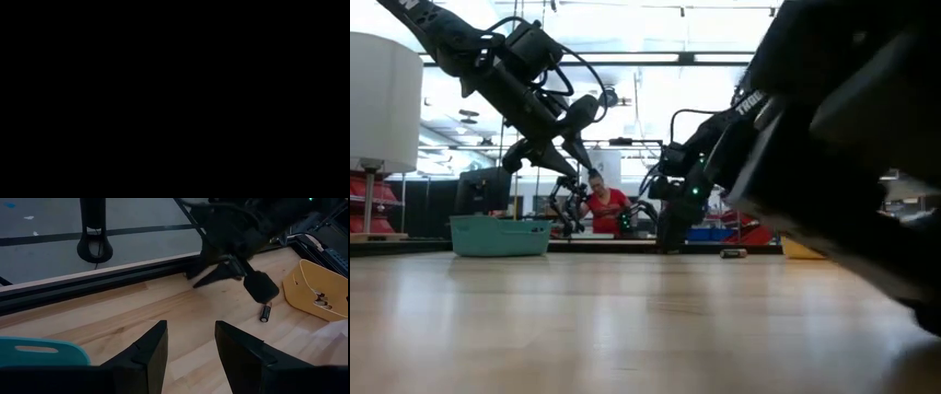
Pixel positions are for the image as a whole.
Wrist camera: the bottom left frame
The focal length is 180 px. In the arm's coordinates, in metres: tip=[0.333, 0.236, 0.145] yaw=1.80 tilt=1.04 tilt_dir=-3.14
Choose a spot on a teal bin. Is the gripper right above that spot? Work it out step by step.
Teal bin: pixel (37, 352)
Going straight down, the gripper lands at: (143, 378)
Error right in the image ≈ -0.107 m
Error up in the image ≈ 0.007 m
Image right, in the arm's axes = (cos(yaw), sin(yaw)) = (cos(1.80), sin(1.80)) = (-0.227, 0.974)
Image up, in the arm's axes = (-sin(yaw), cos(yaw)) = (-0.974, -0.227)
Move = error right * image right + error up * image up = -0.107 * (-0.227, 0.974) + 0.007 * (-0.974, -0.227) = (0.017, -0.106) m
Goal = tip + move = (0.333, 0.236) + (0.017, -0.106) = (0.350, 0.130) m
Length of the move = sqrt(0.017^2 + (-0.106)^2) = 0.107 m
Lined up (within 0.02 m)? 0.107 >= 0.02, so no
